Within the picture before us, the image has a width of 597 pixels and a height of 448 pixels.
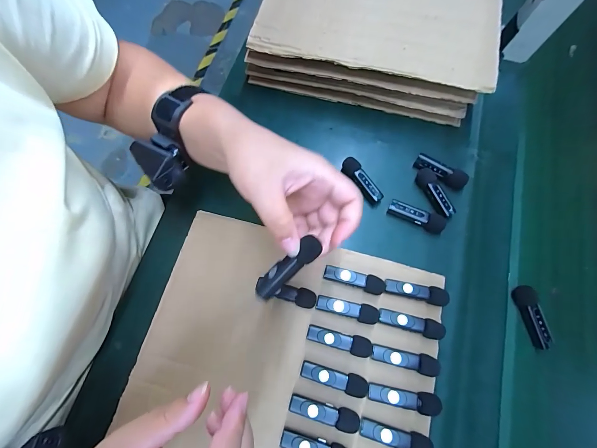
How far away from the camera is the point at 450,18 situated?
353 mm

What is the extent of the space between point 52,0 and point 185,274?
251mm

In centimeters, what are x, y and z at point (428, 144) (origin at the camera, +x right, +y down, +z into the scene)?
(17.1, -10.4, 37.2)

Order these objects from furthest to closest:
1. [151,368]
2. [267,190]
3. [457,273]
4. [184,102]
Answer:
[457,273]
[151,368]
[184,102]
[267,190]

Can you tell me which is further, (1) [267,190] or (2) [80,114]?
(2) [80,114]

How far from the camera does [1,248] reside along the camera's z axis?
0.169 metres

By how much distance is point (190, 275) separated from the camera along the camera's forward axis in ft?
1.044

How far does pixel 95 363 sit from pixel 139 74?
0.296 metres

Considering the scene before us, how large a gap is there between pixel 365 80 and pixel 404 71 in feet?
0.155

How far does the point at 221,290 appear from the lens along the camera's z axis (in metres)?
0.317

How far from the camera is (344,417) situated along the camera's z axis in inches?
10.50

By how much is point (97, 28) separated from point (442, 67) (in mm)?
347

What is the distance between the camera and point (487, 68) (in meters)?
0.323

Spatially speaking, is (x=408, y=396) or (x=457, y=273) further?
(x=457, y=273)

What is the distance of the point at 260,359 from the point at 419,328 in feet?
0.542

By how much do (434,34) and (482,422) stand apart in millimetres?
431

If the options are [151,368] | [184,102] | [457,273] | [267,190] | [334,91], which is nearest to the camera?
[267,190]

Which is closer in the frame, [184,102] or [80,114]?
[184,102]

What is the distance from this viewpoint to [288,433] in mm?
261

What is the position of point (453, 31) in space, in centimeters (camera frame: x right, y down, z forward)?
(19.1, -23.6, 34.7)

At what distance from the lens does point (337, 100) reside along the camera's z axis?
15.49 inches

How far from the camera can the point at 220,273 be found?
322 millimetres

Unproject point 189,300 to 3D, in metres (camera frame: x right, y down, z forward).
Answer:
(-0.121, 0.085, 0.312)
